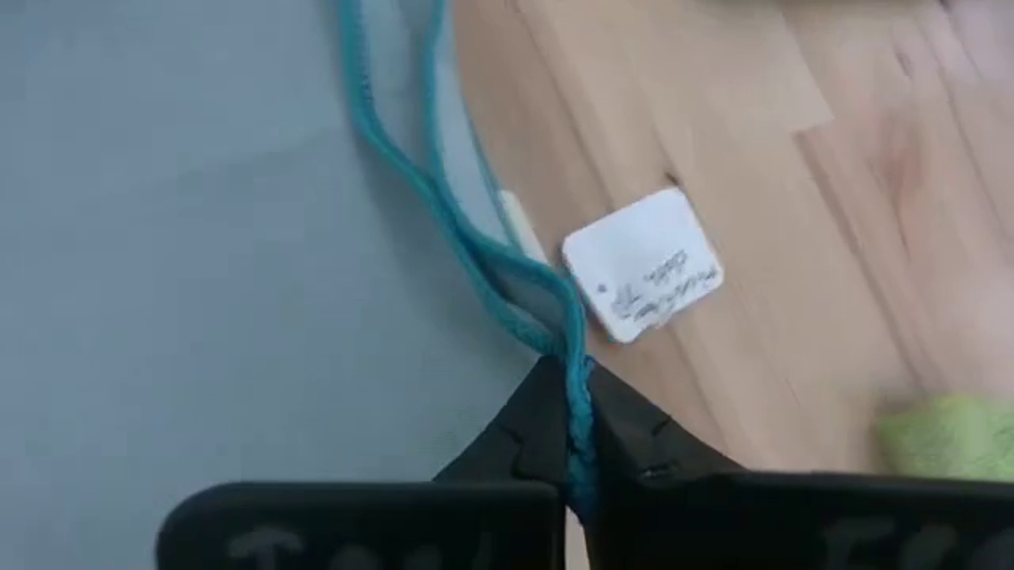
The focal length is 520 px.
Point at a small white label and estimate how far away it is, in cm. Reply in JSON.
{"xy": [640, 263], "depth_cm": 15.8}
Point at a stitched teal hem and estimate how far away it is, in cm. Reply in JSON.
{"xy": [476, 238], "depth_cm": 13.9}
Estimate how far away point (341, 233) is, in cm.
13.9
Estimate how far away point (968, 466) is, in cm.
15.0
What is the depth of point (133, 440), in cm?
12.0
